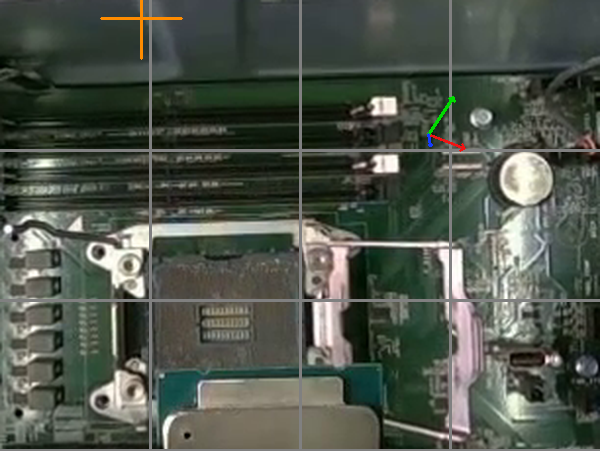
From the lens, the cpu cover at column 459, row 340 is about 243 millimeters away.
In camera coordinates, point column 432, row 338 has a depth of 299 millimeters.
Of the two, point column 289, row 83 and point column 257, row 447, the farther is point column 289, row 83.
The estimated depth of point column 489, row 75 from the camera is 300 millimeters.
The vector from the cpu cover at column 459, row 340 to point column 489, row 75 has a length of 111 millimeters.
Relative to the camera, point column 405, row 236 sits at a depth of 298 millimeters.
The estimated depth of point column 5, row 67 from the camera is 263 millimeters.
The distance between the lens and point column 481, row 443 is 301 millimeters.
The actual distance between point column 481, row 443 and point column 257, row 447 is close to 170 millimeters.
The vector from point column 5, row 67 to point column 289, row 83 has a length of 104 millimeters.
